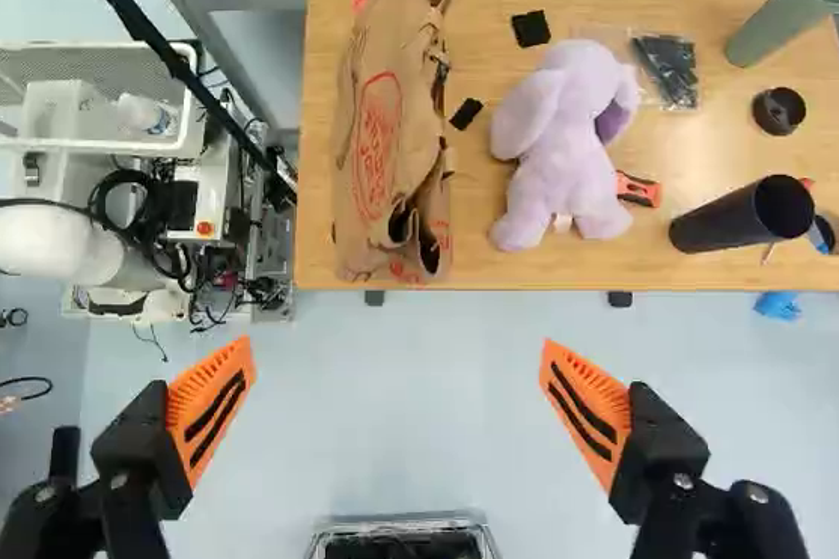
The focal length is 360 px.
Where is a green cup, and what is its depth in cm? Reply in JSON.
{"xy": [791, 12], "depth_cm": 53.3}
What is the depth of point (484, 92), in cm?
66.2
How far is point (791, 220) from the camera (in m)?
0.477
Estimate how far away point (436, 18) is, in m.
0.344
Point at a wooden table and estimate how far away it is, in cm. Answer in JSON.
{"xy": [481, 256], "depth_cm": 62.3}
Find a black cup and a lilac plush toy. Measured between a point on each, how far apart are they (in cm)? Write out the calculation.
Black cup: at (731, 219), depth ≈ 48.9 cm
Lilac plush toy: at (564, 145), depth ≈ 51.5 cm
Offset in the image plane ≈ 24.8 cm
Depth offset = 51.5 - 48.9 = 2.6 cm
Distance = sqrt(offset in the image plane^2 + depth offset^2) = sqrt(24.8^2 + 2.6^2) = 24.9 cm
